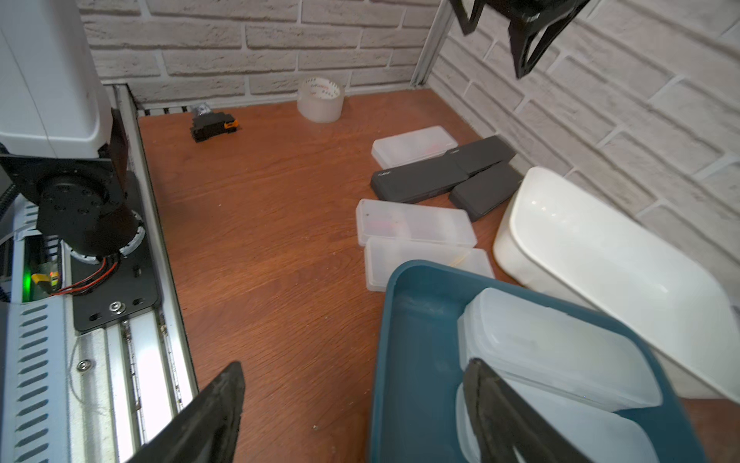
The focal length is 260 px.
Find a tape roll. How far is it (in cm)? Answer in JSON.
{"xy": [322, 111], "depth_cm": 52.8}
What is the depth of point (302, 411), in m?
0.264
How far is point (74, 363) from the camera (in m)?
0.239
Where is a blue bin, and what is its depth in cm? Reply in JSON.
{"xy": [430, 291], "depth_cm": 34.4}
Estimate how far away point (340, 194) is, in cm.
44.2
